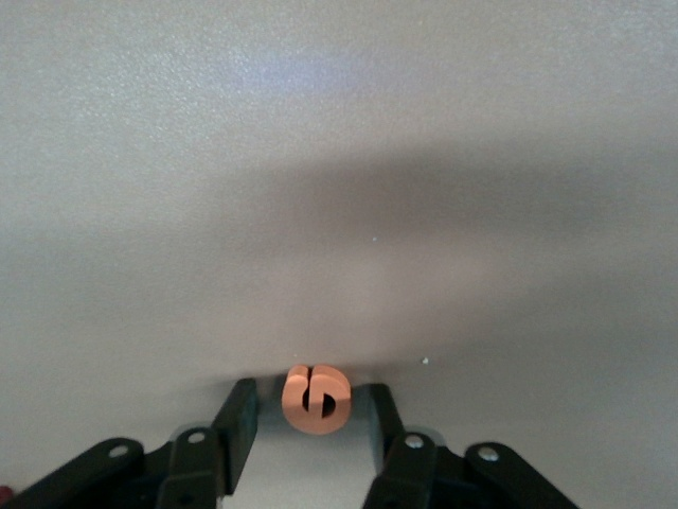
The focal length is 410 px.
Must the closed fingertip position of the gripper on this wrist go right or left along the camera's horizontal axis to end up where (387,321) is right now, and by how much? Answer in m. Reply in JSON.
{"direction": "right", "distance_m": 0.027}

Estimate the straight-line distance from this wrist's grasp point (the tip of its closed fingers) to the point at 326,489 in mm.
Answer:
36

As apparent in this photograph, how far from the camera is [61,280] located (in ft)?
0.48

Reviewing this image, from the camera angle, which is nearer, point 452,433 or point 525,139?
point 525,139

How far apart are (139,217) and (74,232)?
0.96 inches

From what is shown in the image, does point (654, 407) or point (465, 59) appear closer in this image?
point (465, 59)

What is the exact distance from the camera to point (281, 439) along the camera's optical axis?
0.527 ft

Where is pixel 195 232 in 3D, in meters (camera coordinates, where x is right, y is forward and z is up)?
(-0.050, 0.140, 0.008)

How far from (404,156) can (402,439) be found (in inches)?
3.35

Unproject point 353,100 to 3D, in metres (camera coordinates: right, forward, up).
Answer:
(0.004, 0.127, 0.048)

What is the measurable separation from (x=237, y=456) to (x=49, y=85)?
0.440ft

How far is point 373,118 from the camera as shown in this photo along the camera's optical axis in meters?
0.13

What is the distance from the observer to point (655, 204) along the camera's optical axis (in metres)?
0.13

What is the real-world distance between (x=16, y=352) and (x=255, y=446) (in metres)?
0.10

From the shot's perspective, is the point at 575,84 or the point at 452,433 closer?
the point at 575,84

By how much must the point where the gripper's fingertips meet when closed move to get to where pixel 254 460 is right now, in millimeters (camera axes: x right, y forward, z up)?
(-24, 0, -23)

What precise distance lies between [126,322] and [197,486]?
8.0 cm

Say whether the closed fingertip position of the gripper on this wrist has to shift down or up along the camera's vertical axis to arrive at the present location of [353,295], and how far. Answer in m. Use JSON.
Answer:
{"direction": "up", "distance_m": 0.046}

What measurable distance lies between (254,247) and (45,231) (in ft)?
0.24

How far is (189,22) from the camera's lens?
0.403 ft

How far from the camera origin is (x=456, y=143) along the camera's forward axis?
0.13 metres

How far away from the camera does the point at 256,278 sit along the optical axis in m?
0.14

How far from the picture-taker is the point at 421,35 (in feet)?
0.40

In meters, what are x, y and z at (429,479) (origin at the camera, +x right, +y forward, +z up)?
(0.021, 0.097, -0.053)

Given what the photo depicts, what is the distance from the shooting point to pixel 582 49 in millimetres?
121
